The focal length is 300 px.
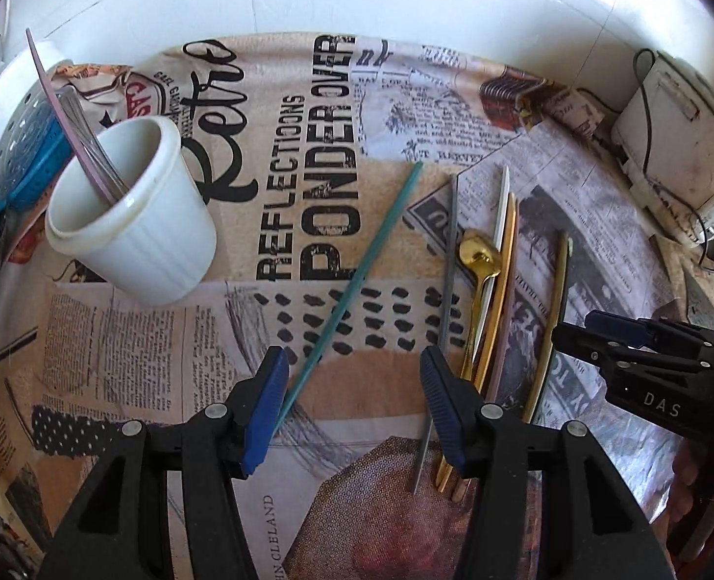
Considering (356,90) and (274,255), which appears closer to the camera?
(274,255)

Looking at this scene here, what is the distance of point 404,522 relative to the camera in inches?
5.42

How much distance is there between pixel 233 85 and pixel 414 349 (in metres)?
0.335

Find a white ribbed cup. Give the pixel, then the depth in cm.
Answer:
[134, 227], 10.4 cm

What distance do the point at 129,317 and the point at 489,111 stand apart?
411mm

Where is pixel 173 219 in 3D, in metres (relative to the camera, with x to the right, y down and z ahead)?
(-0.094, -0.035, 0.130)

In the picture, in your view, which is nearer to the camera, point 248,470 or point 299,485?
point 248,470

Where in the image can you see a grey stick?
(448, 276)

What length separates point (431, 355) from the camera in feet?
0.359

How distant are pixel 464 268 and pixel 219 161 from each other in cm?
21.6

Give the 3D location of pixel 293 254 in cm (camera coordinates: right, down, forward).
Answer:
(-4.2, -2.3, 19.6)

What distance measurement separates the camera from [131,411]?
0.145 meters

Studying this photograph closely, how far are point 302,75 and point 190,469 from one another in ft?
1.197

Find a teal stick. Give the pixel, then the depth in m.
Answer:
(355, 280), 0.189 m

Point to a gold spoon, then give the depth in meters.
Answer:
(480, 261), 0.201 meters

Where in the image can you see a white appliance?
[683,129]

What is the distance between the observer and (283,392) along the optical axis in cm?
10.9

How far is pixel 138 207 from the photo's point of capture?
0.100m

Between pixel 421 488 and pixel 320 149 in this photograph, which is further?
pixel 320 149

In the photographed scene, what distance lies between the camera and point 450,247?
202mm

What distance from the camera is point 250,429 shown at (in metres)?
0.074

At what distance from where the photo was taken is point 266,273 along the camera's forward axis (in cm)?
18.9
